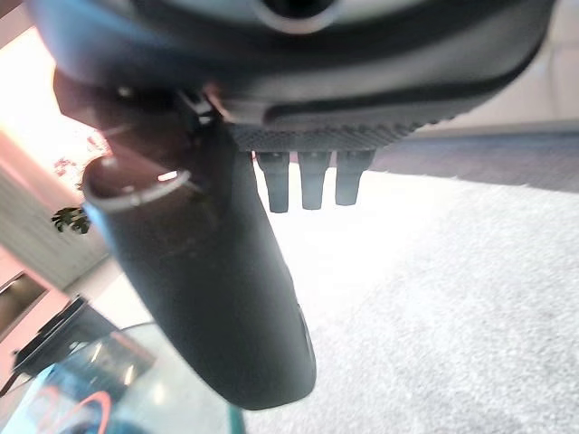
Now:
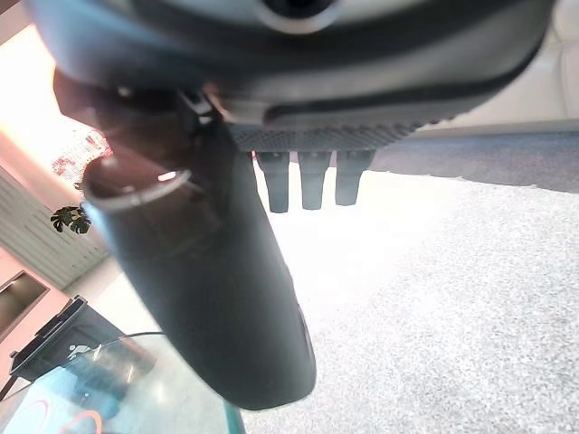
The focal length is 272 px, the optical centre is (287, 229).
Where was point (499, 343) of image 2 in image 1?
[489, 337]
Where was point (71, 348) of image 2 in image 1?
[73, 346]
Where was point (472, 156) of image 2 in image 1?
[467, 157]
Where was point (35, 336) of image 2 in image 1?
[36, 335]
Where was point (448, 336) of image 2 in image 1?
[440, 331]
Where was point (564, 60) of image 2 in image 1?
[553, 62]
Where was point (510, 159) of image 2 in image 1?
[504, 160]
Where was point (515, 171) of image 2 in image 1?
[508, 171]
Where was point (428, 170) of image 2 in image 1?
[424, 170]
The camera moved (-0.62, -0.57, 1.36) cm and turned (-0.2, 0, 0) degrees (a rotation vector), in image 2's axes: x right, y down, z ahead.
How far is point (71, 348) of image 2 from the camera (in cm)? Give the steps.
Same point in image 1: (73, 346)
Lens distortion: small
Without the rotation = (73, 346) rotated by (0.2, 0, 0) degrees = (73, 345)
Disparity in y = 345 - 348 = -3 px, too small to triangulate
Estimated depth ~ 77.4 cm
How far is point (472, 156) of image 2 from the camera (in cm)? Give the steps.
Same point in image 1: (467, 157)
Lens distortion: small
Without the rotation = (467, 157) rotated by (0.2, 0, 0) degrees = (467, 156)
Disparity in x = 467 - 472 = -5 px, too small to triangulate
Estimated depth ~ 78.7 cm
